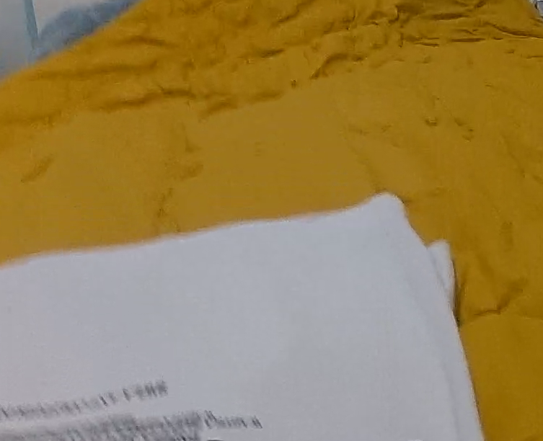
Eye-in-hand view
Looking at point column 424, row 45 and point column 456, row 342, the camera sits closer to point column 456, row 342.
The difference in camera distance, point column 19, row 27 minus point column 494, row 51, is 92.4 centimeters.
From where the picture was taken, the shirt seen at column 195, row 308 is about 37.6 centimeters away.
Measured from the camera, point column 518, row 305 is 31.6 centimeters away.
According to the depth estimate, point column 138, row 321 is 37.7 centimeters from the camera.
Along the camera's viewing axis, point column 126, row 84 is 117.2 centimeters out.
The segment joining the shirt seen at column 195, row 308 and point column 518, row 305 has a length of 22.1 centimeters.
